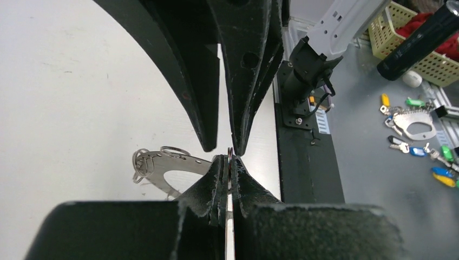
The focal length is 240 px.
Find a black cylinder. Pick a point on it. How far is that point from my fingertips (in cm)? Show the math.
Where the fingertips would meet: pixel (229, 161), depth ≈ 14.9 cm
Black cylinder: pixel (439, 28), depth ≈ 55.1 cm
Ahead = object depth − fingertip depth = 55.1 − 14.9 = 40.2 cm
Right of the fingertips ≈ 49.3 cm
Down from the fingertips ≈ -26.4 cm
Total distance = √(ahead² + right² + down²) = √(40.2² + 49.3² + (-26.4)²) = 68.9 cm
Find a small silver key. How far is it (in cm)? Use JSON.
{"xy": [404, 147], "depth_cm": 56.2}
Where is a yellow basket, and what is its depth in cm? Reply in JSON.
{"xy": [437, 67], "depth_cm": 69.5}
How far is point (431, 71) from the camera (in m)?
0.71
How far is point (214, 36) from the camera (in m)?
0.15
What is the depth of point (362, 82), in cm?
64.5
